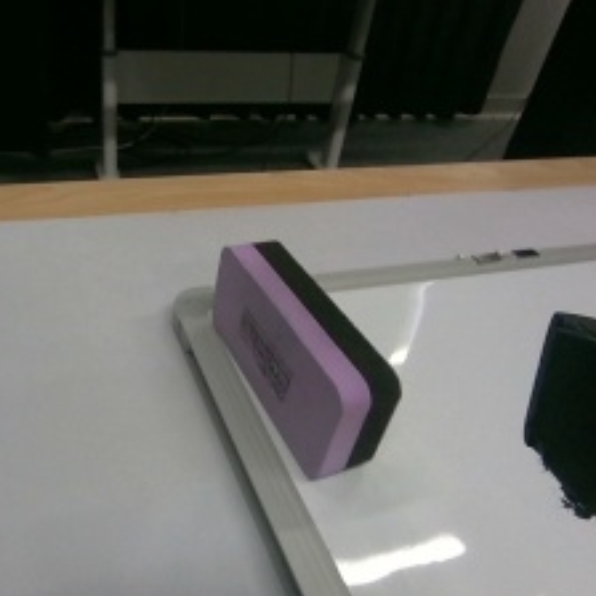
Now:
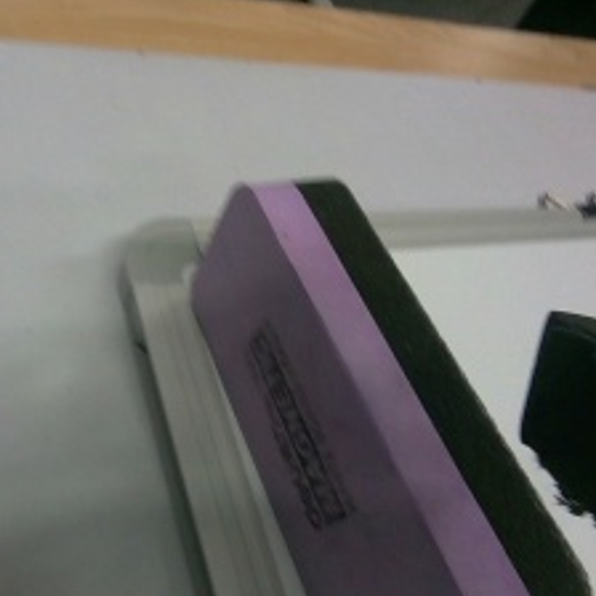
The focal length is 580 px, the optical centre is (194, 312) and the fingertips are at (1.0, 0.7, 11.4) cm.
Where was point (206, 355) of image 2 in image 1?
[223, 347]
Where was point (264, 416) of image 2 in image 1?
[252, 359]
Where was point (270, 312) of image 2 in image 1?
[246, 303]
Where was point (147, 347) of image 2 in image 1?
[193, 352]
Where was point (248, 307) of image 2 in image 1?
[236, 304]
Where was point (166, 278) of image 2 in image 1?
[199, 314]
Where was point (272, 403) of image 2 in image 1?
[254, 348]
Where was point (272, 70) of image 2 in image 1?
[259, 210]
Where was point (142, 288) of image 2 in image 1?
[185, 320]
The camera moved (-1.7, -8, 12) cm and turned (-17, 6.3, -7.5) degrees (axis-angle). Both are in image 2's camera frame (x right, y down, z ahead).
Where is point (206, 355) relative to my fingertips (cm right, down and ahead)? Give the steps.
In image 1: (223, 347)
Lens distortion: small
With the camera's turn undone = (223, 347) rotated by (17, -6.3, 7.5) degrees = (165, 172)
Disparity in y = 172 - 355 = -183 px
Pixels from centre = 172 - 312 = -140 px
Depth = (focal length * move down - pixels from centre * move ahead) / disparity = (580 * (-8) - (-140) * 12) / (-183) = (-4640 - (-1680)) / (-183) = -2960 / (-183) = 16.2 cm
Right of the camera = (x - centre x) * depth / focal length = (206 - 194) * 16.2 / 580 = 0.3 cm
Down from the camera = (y - centre y) * depth / focal length = (355 - 312) * 16.2 / 580 = 1.2 cm
From the fingertips = (right, down, depth) - fingertips = (0.3, 1.2, 16.2) - (1.0, 0.7, 11.4) = (-0.7, 0.5, 4.8) cm
Is that point where the fingertips would close? no
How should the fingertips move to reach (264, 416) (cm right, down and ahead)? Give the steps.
In image 1: (252, 359)
Lens distortion: small
With the camera's turn undone = (252, 359) rotated by (17, -6.3, 7.5) degrees = (193, 188)
Disparity in y = 188 - 416 = -228 px
Pixels from centre = 188 - 312 = -124 px
Depth = (focal length * move down - pixels from centre * move ahead) / disparity = (580 * (-8) - (-124) * 12) / (-228) = (-4640 - (-1488)) / (-228) = -3152 / (-228) = 13.8 cm
Right of the camera = (x - centre x) * depth / focal length = (264 - 194) * 13.8 / 580 = 1.7 cm
Down from the camera = (y - centre y) * depth / focal length = (416 - 312) * 13.8 / 580 = 2.5 cm
From the fingertips = (right, down, depth) - fingertips = (1.7, 2.5, 13.8) - (1.0, 0.7, 11.4) = (0.7, 1.8, 2.4) cm
Is that point where the fingertips would close? no
